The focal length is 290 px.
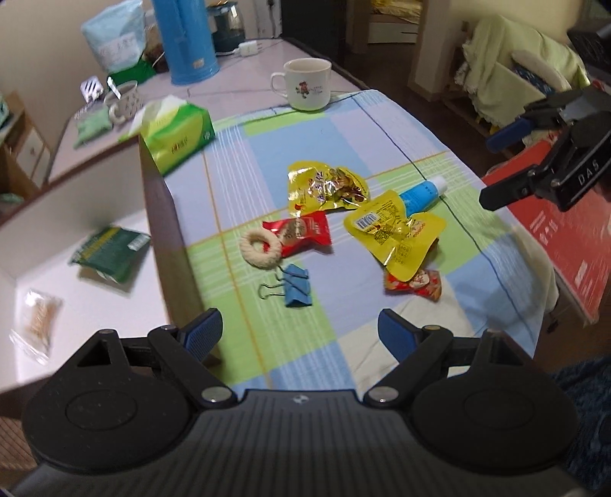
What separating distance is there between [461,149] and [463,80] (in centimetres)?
60.2

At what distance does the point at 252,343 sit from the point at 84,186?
0.949 feet

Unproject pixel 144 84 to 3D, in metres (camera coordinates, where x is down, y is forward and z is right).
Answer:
(-0.457, 0.642, -0.456)

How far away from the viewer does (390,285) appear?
28.6cm

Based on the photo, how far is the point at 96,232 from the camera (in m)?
0.344

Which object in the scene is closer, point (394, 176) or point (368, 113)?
point (394, 176)

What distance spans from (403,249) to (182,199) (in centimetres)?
29.7

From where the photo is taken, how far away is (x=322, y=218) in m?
0.335

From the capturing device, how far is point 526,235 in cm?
33.4

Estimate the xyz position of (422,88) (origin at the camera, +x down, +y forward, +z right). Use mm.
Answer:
(-1277, 1960, 1014)

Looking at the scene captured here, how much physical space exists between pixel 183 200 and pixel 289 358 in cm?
25.7

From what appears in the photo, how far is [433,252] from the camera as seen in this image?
0.323m

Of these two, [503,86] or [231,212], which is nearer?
[231,212]

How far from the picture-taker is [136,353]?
0.255 feet

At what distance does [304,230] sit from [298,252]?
0.026m

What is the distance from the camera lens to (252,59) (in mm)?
664

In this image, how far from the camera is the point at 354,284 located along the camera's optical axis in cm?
30.3

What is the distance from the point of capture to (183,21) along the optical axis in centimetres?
46.1

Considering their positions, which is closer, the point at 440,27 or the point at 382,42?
the point at 440,27

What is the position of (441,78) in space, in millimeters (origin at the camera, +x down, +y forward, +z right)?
(-1297, 1783, 1116)

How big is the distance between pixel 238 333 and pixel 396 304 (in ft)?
0.554

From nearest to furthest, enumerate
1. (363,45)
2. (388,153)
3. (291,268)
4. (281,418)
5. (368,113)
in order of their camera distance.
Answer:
(281,418), (291,268), (388,153), (368,113), (363,45)

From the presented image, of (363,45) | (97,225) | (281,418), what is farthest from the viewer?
(363,45)
